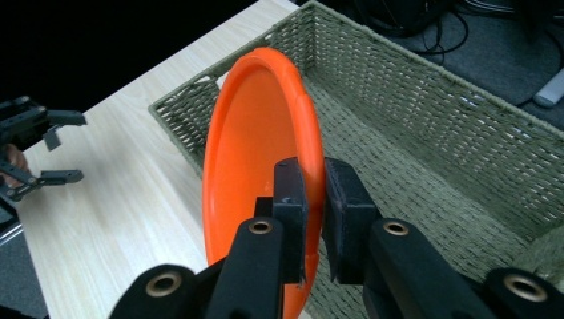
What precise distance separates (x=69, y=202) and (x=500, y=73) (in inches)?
65.53

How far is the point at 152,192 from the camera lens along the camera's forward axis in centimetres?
42.3

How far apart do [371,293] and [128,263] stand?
39.2 centimetres

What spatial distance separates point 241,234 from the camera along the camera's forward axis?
6.7 cm

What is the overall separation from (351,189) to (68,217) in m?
0.488

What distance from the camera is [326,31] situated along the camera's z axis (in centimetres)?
40.4

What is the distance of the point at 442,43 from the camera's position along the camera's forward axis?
4.795 feet

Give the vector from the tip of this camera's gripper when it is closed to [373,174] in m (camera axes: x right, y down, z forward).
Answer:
(0.110, 0.014, 0.264)

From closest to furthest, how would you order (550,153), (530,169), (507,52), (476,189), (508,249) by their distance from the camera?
(550,153) → (530,169) → (508,249) → (476,189) → (507,52)

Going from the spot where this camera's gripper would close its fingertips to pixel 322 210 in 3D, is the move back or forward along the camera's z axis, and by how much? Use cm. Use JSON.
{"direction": "back", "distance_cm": 2.1}

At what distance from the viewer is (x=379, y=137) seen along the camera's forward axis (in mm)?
401

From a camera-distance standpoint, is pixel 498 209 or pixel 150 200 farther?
pixel 150 200

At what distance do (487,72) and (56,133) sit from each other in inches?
64.25

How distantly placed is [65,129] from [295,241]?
594 mm

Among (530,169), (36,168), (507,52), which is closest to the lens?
(530,169)

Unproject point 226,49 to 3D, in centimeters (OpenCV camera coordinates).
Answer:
(-10.4, -20.9, 55.0)

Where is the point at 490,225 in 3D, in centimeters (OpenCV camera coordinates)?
(23.7, 7.5, 32.6)

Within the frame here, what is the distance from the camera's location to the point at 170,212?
1.318 feet

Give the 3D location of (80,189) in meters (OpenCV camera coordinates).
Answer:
(-0.313, 0.047, 0.447)

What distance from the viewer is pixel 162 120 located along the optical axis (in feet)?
1.099

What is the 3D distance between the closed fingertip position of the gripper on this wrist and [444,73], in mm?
261

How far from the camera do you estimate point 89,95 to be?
80.2cm

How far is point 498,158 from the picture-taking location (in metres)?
0.310

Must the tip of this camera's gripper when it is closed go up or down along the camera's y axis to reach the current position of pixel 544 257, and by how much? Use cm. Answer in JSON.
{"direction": "down", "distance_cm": 8.0}

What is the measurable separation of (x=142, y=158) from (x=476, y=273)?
46.9 cm

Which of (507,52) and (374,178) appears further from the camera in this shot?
(507,52)

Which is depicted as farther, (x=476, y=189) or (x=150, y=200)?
(x=150, y=200)
